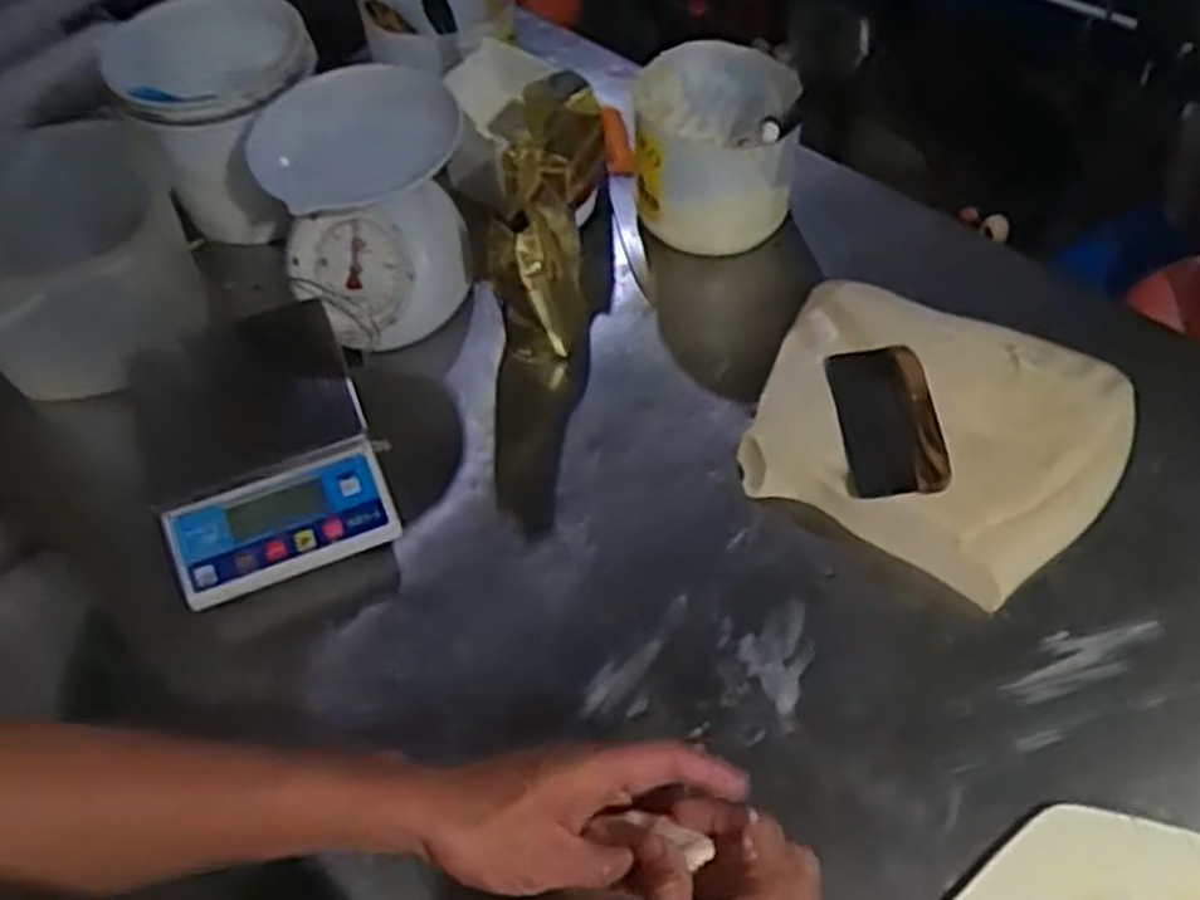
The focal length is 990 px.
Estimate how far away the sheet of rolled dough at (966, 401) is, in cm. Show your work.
Endpoints: (776, 355), (1100, 513)
Physical size ~ 30.8 cm
Size in pixels = sqrt((1100 - 776)**2 + (513 - 355)**2) = 360 px
Depth = focal length * physical size / size in pixels = 990 * 30.8 / 360 = 84.7 cm
